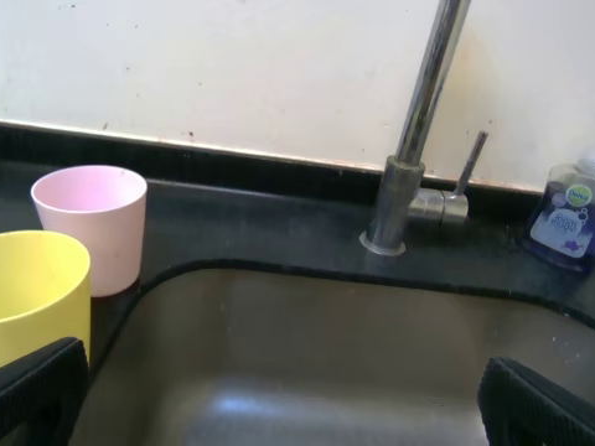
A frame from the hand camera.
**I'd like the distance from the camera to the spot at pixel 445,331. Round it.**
40 cm.

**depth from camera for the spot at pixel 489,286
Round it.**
39 cm.

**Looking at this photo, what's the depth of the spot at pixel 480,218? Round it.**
50 cm.

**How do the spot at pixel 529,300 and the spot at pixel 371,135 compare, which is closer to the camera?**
The spot at pixel 529,300.

